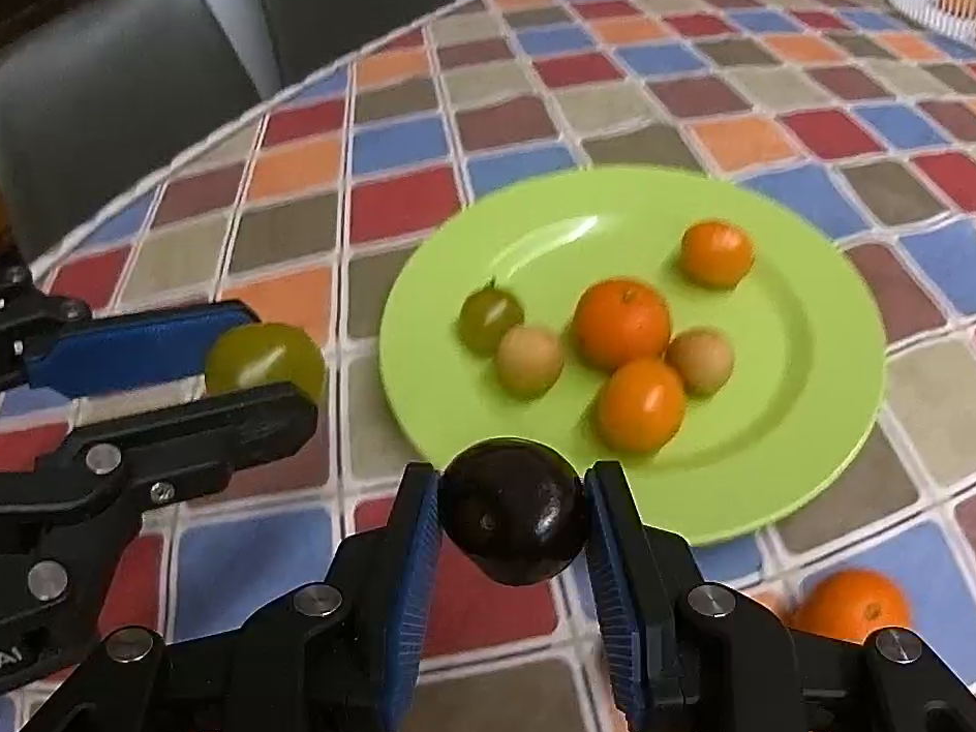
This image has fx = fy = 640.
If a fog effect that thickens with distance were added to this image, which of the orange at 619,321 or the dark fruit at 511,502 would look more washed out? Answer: The orange
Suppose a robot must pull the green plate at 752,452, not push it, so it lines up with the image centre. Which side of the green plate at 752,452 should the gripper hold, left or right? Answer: Left
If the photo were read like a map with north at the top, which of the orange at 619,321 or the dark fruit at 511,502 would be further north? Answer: The orange
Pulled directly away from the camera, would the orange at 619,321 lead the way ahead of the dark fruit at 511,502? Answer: Yes
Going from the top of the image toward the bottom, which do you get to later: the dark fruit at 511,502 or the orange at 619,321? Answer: The dark fruit
